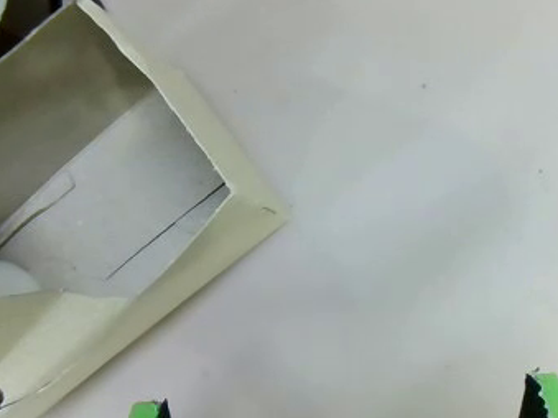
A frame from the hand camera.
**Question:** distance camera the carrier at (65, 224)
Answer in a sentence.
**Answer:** Along the camera's viewing axis, the carrier at (65, 224) is 26 cm out.

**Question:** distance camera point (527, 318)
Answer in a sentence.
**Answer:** Along the camera's viewing axis, point (527, 318) is 22 cm out.

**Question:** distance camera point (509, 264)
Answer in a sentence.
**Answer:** Along the camera's viewing axis, point (509, 264) is 22 cm out.

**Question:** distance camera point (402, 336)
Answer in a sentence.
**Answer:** Along the camera's viewing axis, point (402, 336) is 23 cm out.

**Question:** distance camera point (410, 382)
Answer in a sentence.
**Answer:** Along the camera's viewing axis, point (410, 382) is 23 cm out.

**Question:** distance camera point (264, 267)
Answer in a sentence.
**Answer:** Along the camera's viewing axis, point (264, 267) is 24 cm out.

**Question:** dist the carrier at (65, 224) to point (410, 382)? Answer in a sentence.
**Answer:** As the crow flies, the carrier at (65, 224) to point (410, 382) is 17 cm.

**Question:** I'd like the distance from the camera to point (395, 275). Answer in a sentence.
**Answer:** From where the picture was taken, point (395, 275) is about 23 cm away.

